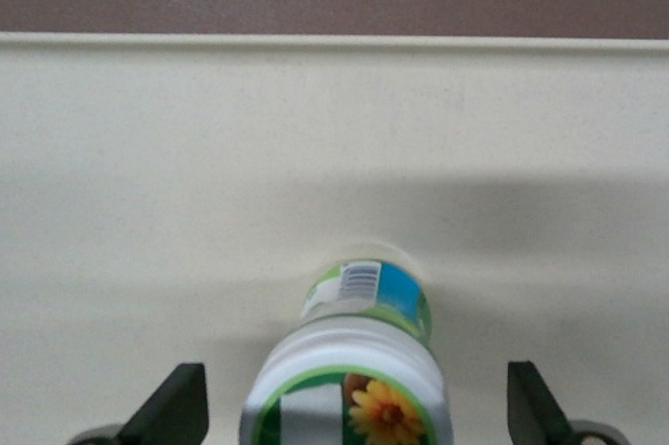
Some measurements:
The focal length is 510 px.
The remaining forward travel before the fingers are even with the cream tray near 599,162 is 5.2 cm.
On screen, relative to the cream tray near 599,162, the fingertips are lower.
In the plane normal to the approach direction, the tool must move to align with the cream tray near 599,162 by 9.0 cm right and 5.8 cm up.
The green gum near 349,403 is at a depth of 12.4 cm.
